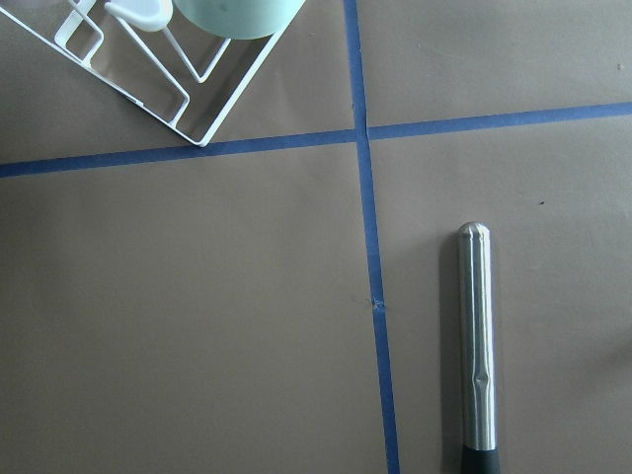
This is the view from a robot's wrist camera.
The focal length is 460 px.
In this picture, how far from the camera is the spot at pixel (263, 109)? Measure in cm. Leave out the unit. 35.0
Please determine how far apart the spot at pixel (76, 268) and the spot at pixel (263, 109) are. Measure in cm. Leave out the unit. 18.8
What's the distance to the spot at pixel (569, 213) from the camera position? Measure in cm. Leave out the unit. 36.1
